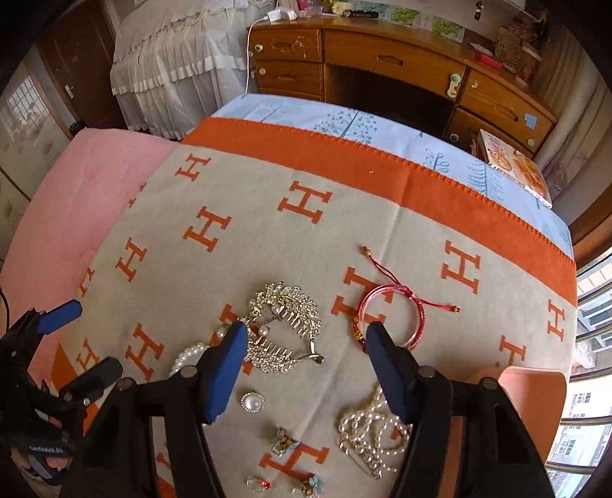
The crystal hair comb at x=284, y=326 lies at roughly 186 millimeters from the camera.
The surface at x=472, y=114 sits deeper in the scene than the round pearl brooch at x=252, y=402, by 341 millimeters.
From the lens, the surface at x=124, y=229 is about 242 millimeters away.
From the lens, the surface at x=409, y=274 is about 195 millimeters away.
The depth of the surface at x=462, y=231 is 208 millimeters.
